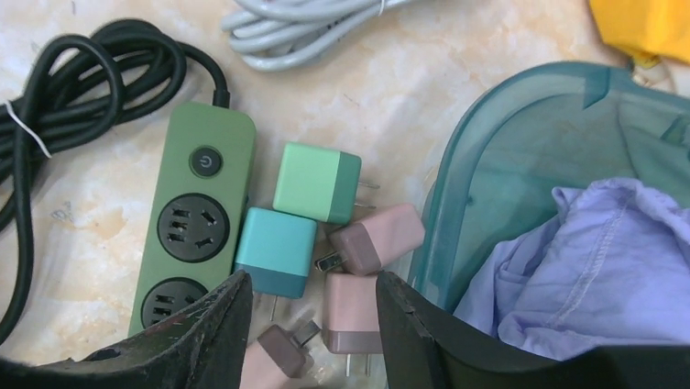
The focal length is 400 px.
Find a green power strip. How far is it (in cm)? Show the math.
Position in the image: (198, 211)
Edge pixels: (150, 215), (238, 233)
Size in pixels = √((238 - 150)² + (233 - 215)²) = 90 px
Physical size ≈ 4.6 cm
Distance from the camera = focal length × physical size / size in pixels = 400 × 4.6 / 90 = 20.4 cm
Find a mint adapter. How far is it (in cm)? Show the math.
Position in the image: (316, 183)
Edge pixels: (320, 221), (335, 149)
Size in pixels = √((335 - 320)² + (221 - 149)²) = 74 px
Physical size ≈ 4.1 cm
Distance from the camera = focal length × physical size / size in pixels = 400 × 4.1 / 74 = 22.2 cm
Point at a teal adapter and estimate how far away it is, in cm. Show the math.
Position in the image: (276, 250)
Edge pixels: (265, 292), (284, 214)
Size in pixels = √((284 - 265)² + (292 - 214)²) = 80 px
Physical size ≈ 4.4 cm
Distance from the camera = focal length × physical size / size in pixels = 400 × 4.4 / 80 = 22.0 cm
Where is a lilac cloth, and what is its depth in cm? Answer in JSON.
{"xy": [607, 266], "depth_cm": 21.4}
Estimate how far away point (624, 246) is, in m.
0.216
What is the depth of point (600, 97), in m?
0.198
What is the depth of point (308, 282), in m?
0.247
